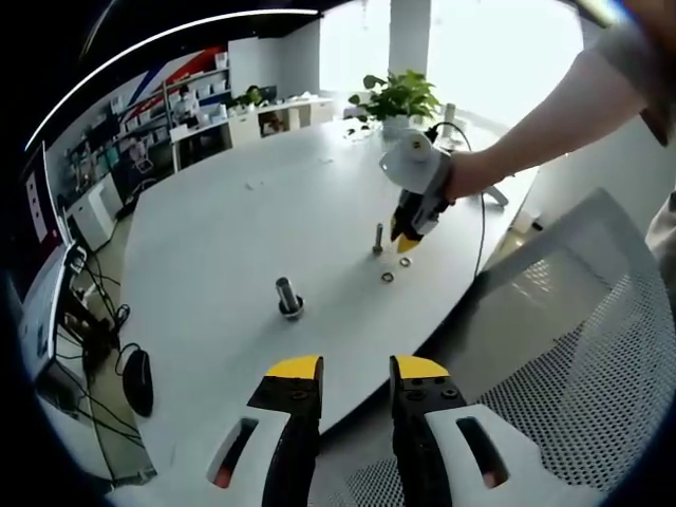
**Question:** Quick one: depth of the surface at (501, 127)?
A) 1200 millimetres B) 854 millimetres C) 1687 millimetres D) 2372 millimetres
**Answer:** C) 1687 millimetres

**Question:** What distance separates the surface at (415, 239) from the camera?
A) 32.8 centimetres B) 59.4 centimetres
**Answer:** A) 32.8 centimetres

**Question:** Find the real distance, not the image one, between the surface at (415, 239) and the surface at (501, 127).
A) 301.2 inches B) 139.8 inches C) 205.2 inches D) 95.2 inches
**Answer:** D) 95.2 inches

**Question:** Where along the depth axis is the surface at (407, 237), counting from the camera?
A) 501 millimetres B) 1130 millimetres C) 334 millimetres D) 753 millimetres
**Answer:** C) 334 millimetres

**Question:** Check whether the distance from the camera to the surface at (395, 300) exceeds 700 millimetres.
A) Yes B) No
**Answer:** B) No

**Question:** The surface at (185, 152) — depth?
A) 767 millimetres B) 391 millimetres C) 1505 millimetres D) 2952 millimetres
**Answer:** D) 2952 millimetres

